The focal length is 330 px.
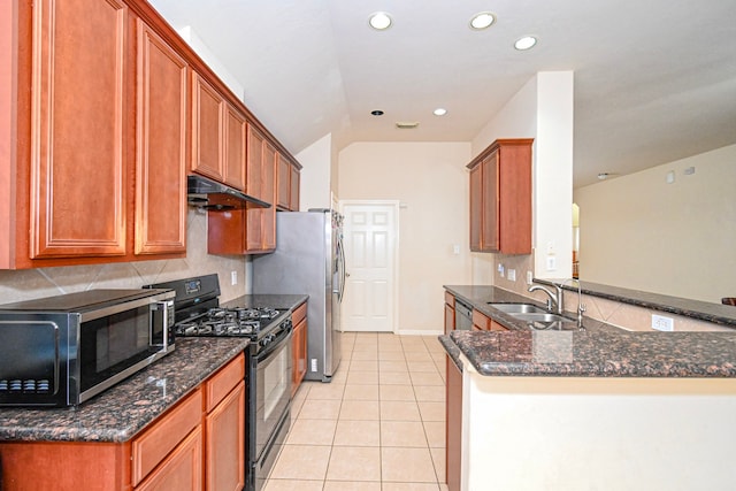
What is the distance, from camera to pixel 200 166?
1755 mm

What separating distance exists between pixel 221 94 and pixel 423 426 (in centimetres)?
269

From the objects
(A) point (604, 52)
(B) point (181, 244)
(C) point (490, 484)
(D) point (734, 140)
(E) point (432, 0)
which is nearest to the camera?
(C) point (490, 484)

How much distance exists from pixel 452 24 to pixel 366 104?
150cm

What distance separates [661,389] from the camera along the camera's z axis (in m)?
0.84

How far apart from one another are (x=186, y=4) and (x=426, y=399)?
128 inches

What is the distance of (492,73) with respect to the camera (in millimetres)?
2949

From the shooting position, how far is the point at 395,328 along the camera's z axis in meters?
5.04

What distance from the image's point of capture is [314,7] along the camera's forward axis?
2121 millimetres

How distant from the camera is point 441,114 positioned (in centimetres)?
390

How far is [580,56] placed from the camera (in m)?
2.64

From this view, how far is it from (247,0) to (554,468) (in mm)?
2506

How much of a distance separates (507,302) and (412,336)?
92.8 inches

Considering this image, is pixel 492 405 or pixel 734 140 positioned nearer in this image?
pixel 492 405

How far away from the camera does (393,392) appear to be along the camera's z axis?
3076mm

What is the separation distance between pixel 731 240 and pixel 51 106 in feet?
22.2

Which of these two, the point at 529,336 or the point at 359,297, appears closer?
the point at 529,336

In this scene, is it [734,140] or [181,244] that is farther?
[734,140]

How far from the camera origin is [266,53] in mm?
2338

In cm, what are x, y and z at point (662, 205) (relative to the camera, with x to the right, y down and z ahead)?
(498, -68, 556)

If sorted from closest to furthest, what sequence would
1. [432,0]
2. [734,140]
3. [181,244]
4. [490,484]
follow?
[490,484] < [181,244] < [432,0] < [734,140]

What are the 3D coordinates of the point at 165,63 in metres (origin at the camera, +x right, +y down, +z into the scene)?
(-0.90, -0.80, 1.46)

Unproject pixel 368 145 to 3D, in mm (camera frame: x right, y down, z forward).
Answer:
(9, -1533, 5047)
